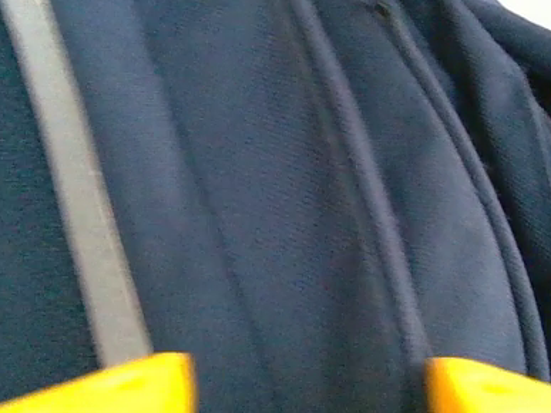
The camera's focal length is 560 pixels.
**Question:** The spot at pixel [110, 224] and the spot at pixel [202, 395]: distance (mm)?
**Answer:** 35

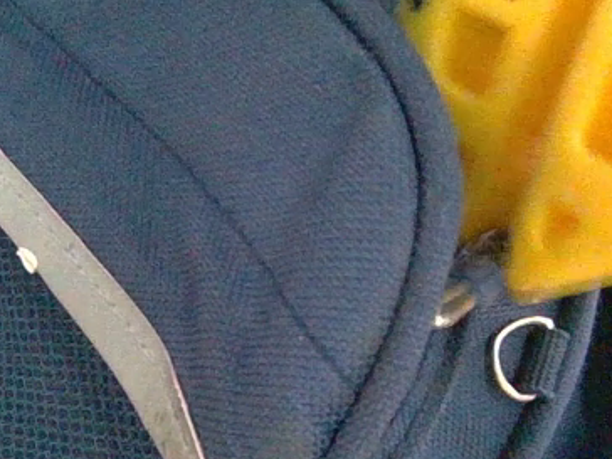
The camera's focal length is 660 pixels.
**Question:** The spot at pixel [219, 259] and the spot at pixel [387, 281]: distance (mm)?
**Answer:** 24

